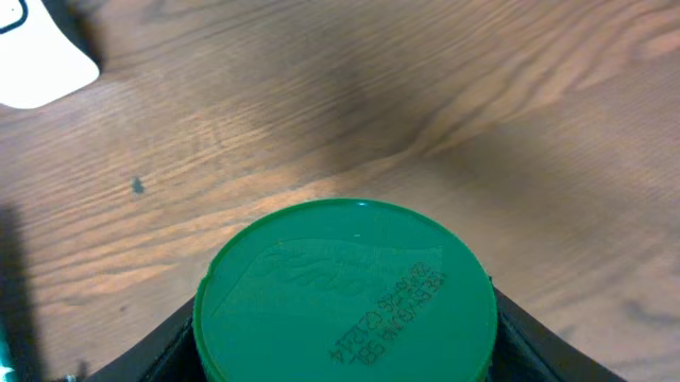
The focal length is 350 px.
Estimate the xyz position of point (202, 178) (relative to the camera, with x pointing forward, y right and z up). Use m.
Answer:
(0.318, -0.124, 0.010)

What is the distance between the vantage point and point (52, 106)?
1.102ft

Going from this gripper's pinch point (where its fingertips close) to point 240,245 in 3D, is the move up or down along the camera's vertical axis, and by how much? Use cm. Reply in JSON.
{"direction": "up", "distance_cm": 2.2}

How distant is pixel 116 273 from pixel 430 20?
1.236ft

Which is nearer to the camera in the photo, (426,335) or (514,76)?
(426,335)

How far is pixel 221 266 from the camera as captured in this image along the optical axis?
7.7cm

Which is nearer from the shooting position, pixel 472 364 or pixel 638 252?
pixel 472 364

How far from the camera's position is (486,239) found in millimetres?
300

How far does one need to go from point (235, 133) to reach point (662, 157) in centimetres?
38.7

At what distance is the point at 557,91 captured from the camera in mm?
317

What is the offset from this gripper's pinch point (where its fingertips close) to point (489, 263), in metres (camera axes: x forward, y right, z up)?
(0.201, 0.132, -0.029)

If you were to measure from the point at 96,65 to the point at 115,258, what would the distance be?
18.4 cm

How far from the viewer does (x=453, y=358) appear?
6.2 centimetres

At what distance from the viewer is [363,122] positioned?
320 mm

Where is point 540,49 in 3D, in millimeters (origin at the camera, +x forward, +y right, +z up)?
(324, 193, 133)

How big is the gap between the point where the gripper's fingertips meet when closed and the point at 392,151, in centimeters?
23.7

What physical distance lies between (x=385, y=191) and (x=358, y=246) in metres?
0.234

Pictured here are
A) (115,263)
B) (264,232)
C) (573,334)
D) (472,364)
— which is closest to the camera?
(472,364)

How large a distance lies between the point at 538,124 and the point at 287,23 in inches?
10.11

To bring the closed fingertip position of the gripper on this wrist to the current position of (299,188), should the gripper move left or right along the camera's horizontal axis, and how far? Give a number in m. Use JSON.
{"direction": "left", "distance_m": 0.034}

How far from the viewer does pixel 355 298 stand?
0.231 feet

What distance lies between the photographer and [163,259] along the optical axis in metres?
0.308

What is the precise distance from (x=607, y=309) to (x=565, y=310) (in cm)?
3.4

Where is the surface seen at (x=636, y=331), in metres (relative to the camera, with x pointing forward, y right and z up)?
(0.283, 0.249, -0.118)

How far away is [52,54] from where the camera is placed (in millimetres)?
297

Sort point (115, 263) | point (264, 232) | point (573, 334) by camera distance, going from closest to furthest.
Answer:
point (264, 232)
point (573, 334)
point (115, 263)
